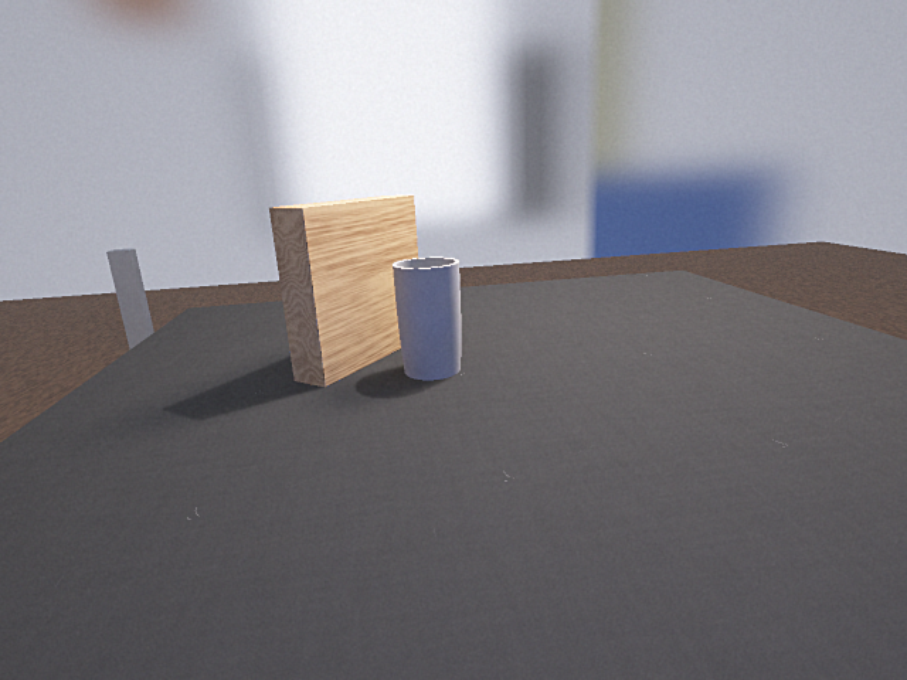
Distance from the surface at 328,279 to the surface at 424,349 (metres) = 0.096
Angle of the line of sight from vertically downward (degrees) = 72
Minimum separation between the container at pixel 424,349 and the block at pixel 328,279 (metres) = 0.034
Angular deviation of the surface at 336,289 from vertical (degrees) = 0
